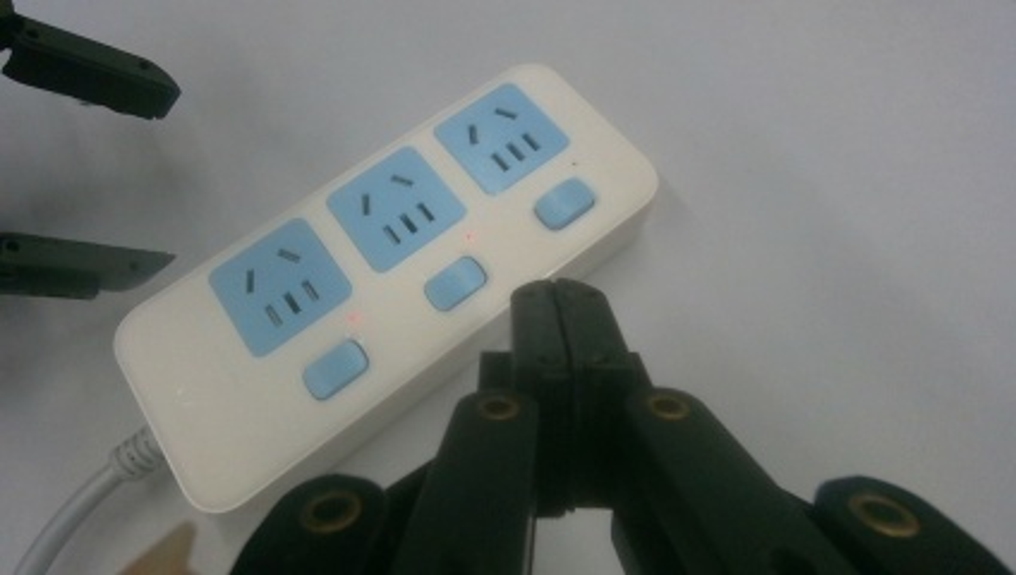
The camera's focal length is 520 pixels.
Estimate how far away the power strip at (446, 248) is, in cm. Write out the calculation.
Physical span ≈ 16.6 cm
Opposite edges: (157, 437), (621, 134)
Span in the image = √((621 − 157)² + (437 − 134)²) = 554 px
Depth = focal length × physical span / span in the image = 520 × 16.6 / 554 = 15.6 cm
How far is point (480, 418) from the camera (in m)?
0.071
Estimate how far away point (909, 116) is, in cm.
20.7
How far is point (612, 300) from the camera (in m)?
0.184
